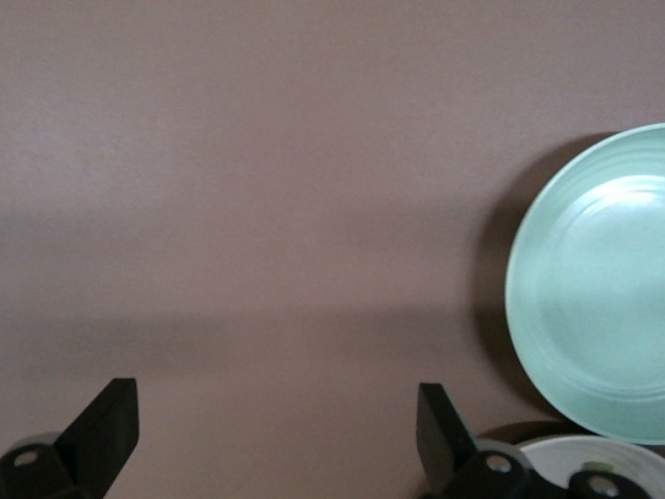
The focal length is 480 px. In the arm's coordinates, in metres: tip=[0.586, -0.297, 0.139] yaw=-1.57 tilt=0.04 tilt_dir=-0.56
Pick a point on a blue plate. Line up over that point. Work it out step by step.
Blue plate: at (603, 275)
Where the gripper would land: (288, 310)
Gap right in the image ≈ 0.202 m
Gap up in the image ≈ 0.020 m
Image right, in the arm's axes = (cos(yaw), sin(yaw)) = (cos(-1.57), sin(-1.57)) = (0.001, -1.000)
Image up, in the arm's axes = (-sin(yaw), cos(yaw)) = (1.000, 0.001)
Move = gap right * image right + gap up * image up = 0.202 * (0.001, -1.000) + 0.020 * (1.000, 0.001) = (0.020, -0.202) m
Goal = tip + move = (0.586, -0.297) + (0.020, -0.202) = (0.606, -0.499) m
Length of the move = sqrt(0.020^2 + (-0.202)^2) = 0.203 m
Already lined up (within 0.02 m)? 0.203 >= 0.02, so no
